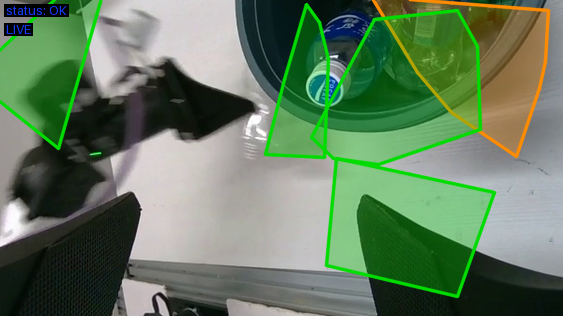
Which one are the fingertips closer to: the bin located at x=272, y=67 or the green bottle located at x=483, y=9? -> The bin.
